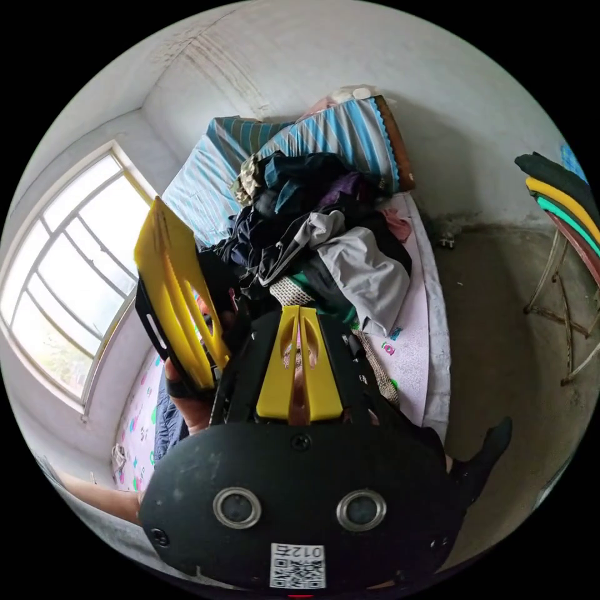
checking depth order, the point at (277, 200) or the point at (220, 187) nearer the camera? The point at (277, 200).
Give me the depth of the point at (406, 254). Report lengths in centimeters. 63.5 centimeters.
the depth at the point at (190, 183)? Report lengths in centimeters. 137.9 centimeters.
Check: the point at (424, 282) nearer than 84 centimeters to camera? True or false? True.
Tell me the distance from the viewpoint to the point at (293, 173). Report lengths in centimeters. 89.3 centimeters.
